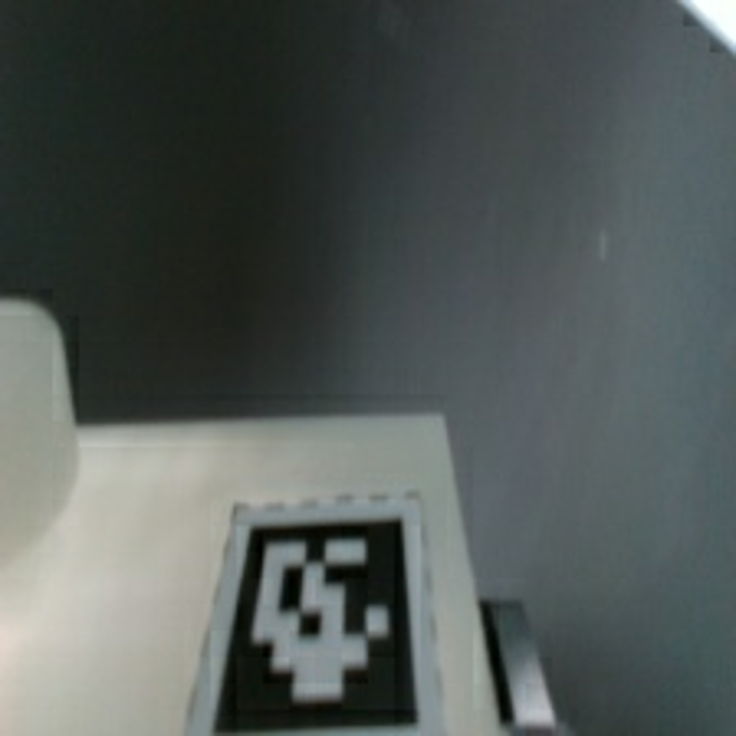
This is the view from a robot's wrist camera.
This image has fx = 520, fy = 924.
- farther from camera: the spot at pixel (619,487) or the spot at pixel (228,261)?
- The spot at pixel (619,487).
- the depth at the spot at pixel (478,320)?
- 5.9 inches.
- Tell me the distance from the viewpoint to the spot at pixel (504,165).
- 5.5 inches.
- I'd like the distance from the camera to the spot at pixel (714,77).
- 5.5 inches.
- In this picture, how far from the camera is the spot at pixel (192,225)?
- 5.4 inches.
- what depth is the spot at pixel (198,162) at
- 5.3 inches.
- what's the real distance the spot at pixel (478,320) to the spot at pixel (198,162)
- 3.2 inches.
